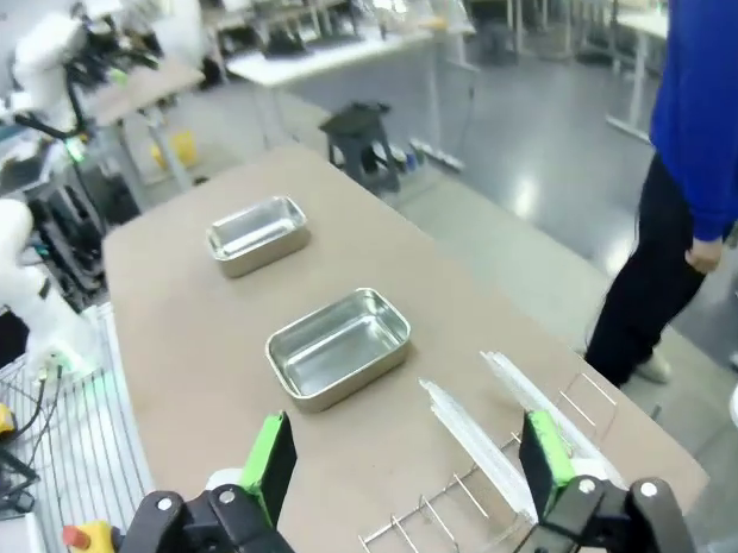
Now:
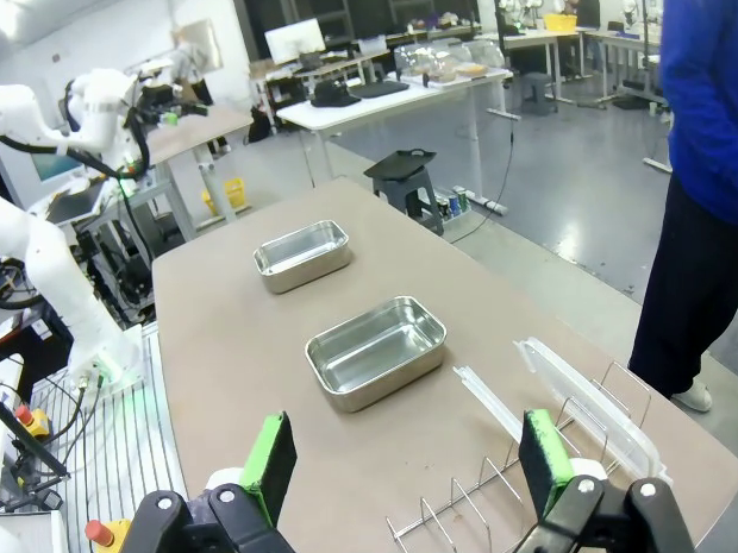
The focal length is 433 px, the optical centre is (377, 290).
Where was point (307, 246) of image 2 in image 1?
[262, 224]
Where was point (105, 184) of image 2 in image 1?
[54, 149]
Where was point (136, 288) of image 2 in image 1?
[89, 254]
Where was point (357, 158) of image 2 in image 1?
[311, 108]
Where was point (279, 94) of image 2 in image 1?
[230, 42]
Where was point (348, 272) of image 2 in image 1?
[305, 255]
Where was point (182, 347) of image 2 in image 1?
[139, 339]
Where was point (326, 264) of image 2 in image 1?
[283, 246]
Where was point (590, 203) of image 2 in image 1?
[550, 161]
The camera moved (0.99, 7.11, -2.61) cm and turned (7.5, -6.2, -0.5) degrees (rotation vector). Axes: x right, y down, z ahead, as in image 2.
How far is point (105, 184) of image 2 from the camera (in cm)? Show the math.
In image 1: (54, 149)
Lens distortion: too large to triangulate
Estimated depth ≈ 205.2 cm
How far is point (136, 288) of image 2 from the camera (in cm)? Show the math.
In image 1: (89, 254)
Lens distortion: too large to triangulate
Estimated depth ≈ 223.2 cm
